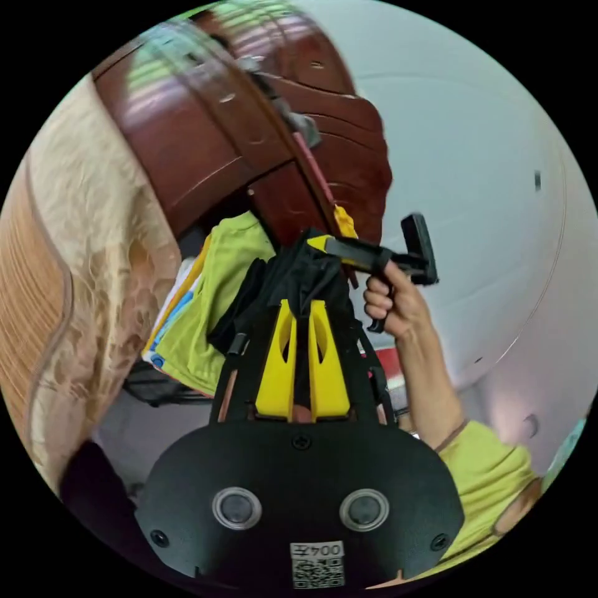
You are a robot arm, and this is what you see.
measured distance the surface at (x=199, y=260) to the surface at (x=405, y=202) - 70.4cm
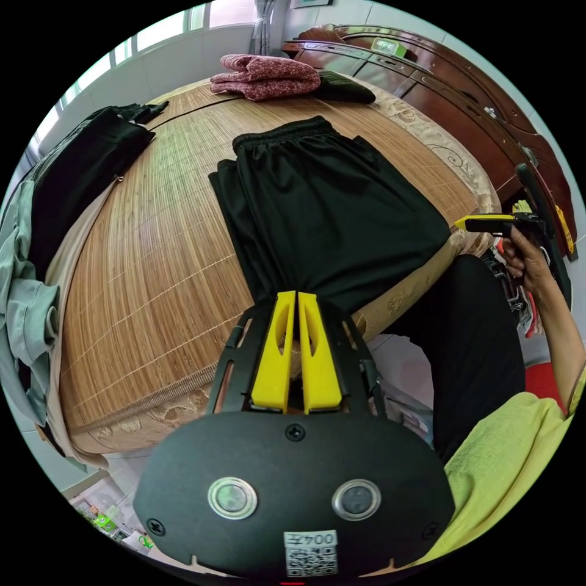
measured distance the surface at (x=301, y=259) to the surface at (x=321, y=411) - 21.1cm
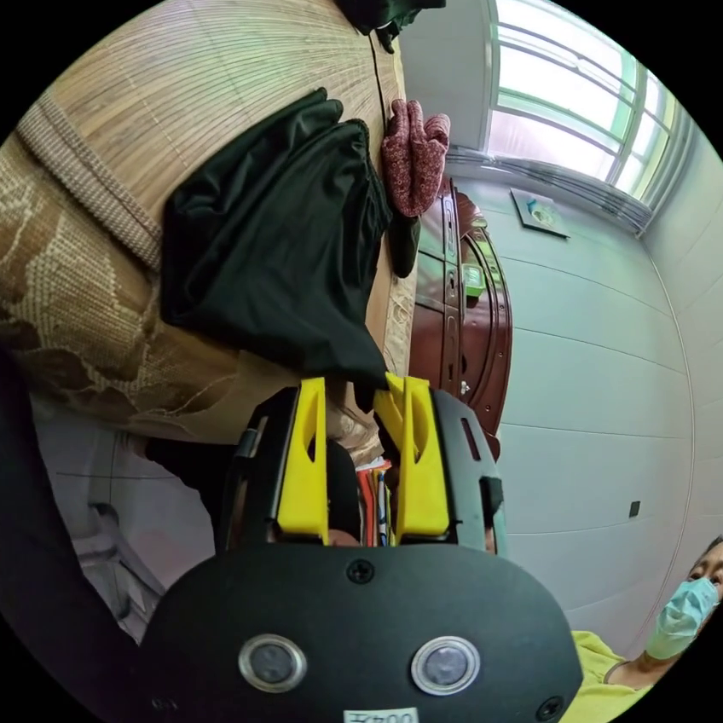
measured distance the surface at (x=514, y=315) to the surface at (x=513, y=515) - 157.7cm
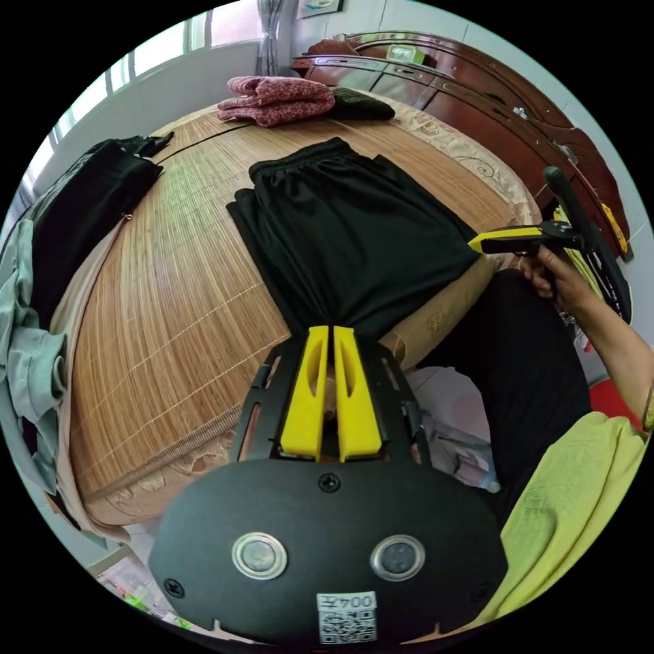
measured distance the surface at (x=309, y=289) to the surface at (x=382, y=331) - 11.4cm
